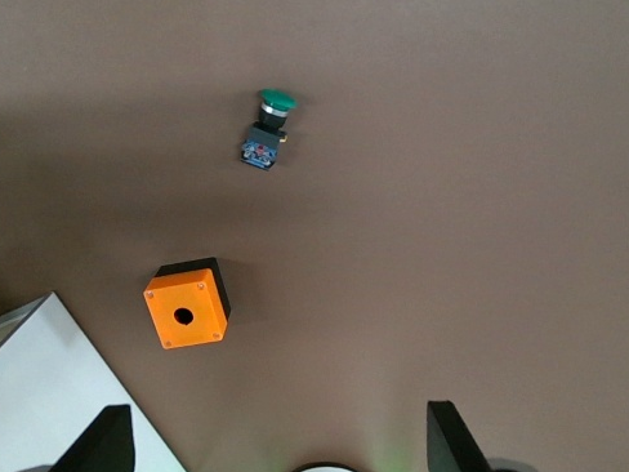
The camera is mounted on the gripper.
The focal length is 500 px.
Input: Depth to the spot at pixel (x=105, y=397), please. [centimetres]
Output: approx. 62.6 centimetres
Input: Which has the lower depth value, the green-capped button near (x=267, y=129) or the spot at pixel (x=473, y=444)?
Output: the spot at pixel (x=473, y=444)
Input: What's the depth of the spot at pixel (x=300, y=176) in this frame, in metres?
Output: approx. 0.562 metres
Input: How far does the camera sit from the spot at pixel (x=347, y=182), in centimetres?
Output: approx. 56.4 centimetres
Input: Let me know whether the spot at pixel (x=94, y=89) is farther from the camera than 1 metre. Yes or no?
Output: no
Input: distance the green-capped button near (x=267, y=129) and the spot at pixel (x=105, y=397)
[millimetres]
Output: approx. 395 millimetres
